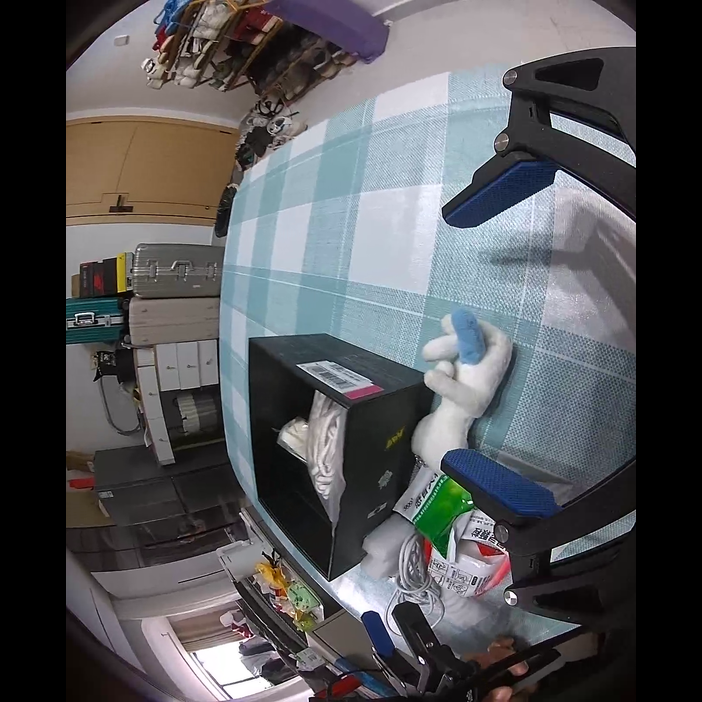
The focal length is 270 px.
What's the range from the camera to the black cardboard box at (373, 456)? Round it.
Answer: It's 14 cm away.
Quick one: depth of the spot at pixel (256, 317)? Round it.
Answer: Estimated at 35 cm.
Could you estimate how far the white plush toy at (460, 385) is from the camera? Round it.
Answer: Approximately 12 cm.
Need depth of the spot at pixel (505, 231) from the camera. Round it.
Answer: Maybe 12 cm.
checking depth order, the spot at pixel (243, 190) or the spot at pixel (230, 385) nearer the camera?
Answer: Looks like the spot at pixel (243, 190).
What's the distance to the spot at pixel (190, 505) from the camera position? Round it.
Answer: It's 157 cm away.
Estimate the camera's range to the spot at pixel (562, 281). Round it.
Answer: 11 cm from the camera.
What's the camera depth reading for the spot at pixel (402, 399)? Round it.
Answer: The depth is 14 cm.
